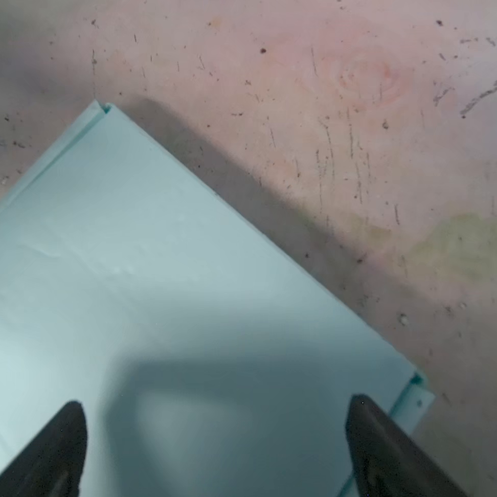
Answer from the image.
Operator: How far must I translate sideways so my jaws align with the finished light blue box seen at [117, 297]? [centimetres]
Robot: 3.1 centimetres to the left
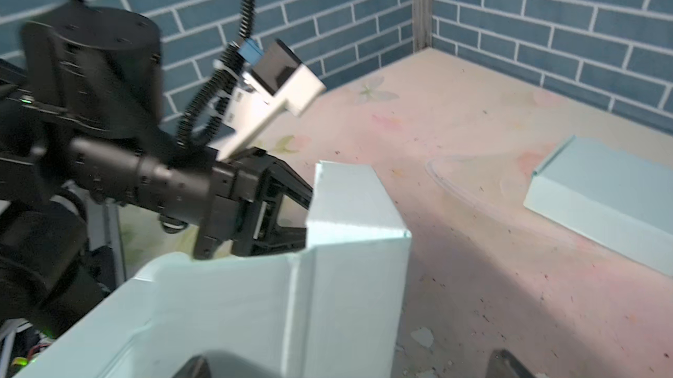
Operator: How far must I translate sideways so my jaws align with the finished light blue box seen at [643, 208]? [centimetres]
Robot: 31.1 centimetres to the right
